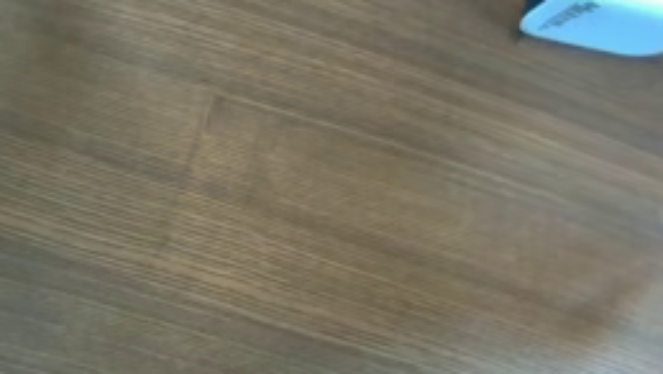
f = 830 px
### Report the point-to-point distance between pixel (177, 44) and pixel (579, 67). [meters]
Approximately 0.226m

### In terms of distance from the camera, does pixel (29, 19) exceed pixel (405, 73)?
No

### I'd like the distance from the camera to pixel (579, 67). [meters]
Approximately 0.497m

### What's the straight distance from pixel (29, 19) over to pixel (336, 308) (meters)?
Approximately 0.214m

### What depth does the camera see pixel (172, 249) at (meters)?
Approximately 0.410m

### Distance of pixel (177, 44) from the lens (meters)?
Approximately 0.415m

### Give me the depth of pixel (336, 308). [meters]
Approximately 0.439m

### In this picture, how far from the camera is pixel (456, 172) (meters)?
Approximately 0.467m

